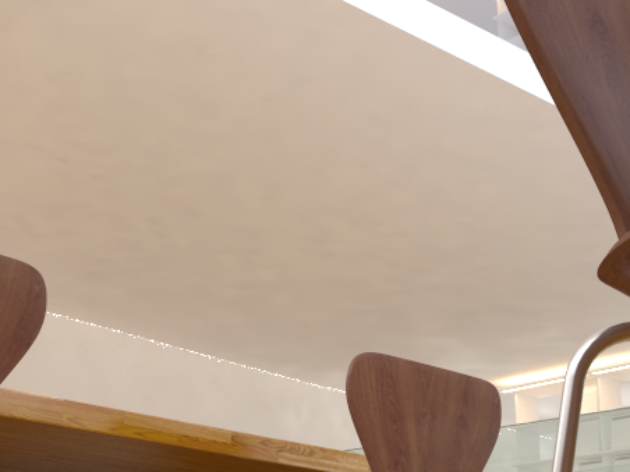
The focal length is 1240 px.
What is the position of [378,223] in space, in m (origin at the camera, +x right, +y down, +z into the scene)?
(0.40, -0.08, 7.78)

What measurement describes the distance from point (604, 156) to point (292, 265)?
7712 mm

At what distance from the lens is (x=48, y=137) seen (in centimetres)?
684

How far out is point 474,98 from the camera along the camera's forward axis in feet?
20.6

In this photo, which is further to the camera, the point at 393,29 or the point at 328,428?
the point at 328,428

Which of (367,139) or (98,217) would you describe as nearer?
(367,139)

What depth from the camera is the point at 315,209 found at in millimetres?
7646

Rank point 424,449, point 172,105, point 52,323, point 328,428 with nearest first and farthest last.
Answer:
1. point 424,449
2. point 172,105
3. point 52,323
4. point 328,428

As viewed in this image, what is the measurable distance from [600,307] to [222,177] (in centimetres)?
311

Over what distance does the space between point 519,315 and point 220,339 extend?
7.99 feet

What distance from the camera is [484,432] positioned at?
2.26 m

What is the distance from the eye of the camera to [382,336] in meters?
9.77

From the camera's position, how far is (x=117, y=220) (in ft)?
25.8

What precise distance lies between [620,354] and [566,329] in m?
0.89

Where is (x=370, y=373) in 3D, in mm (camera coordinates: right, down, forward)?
(93, 233, 2096)

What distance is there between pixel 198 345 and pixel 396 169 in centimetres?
365

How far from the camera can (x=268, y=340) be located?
1002 centimetres

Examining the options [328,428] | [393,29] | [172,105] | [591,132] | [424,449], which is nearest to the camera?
[591,132]

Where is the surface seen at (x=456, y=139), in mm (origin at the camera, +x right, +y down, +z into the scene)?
(760, -518, 6695)

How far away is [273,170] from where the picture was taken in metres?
7.18

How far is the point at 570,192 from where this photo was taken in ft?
23.6

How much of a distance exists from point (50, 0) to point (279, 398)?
584 centimetres

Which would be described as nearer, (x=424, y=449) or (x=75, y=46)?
(x=424, y=449)
